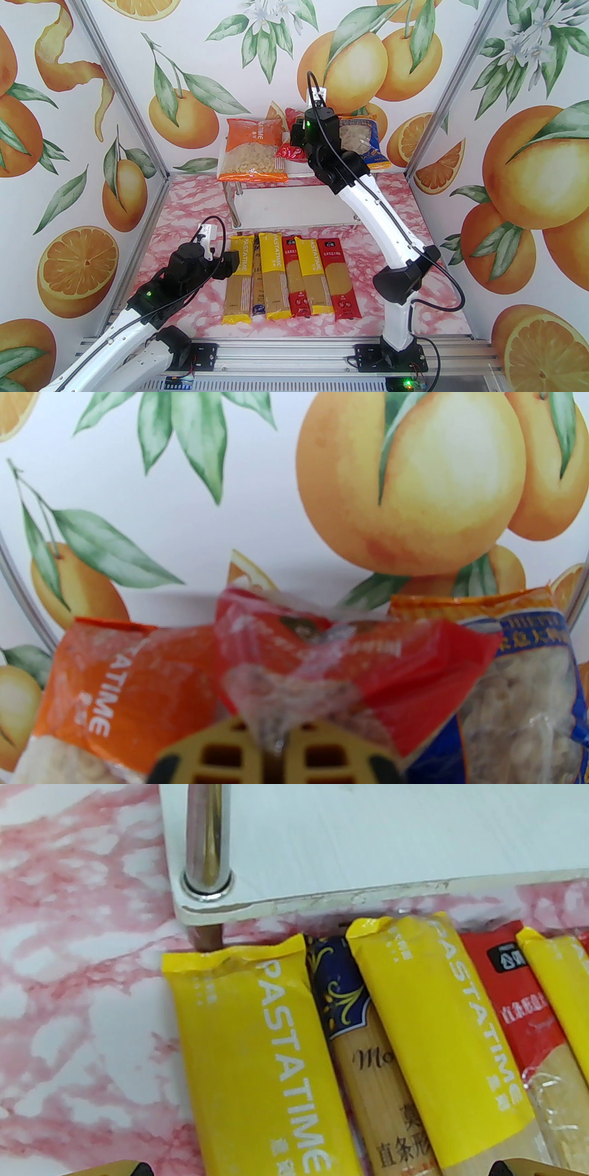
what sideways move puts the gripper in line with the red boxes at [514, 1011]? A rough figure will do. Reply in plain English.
Taken left-right from the claw, the red boxes at [514, 1011] is located 6 inches to the right.
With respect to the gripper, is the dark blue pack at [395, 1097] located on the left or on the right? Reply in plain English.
For alignment with the dark blue pack at [395, 1097], the direction of travel is right.
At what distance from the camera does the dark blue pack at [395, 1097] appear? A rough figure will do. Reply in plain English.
From where the picture was taken, the dark blue pack at [395, 1097] is about 10 inches away.
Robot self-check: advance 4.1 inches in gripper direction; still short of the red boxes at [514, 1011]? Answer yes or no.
yes
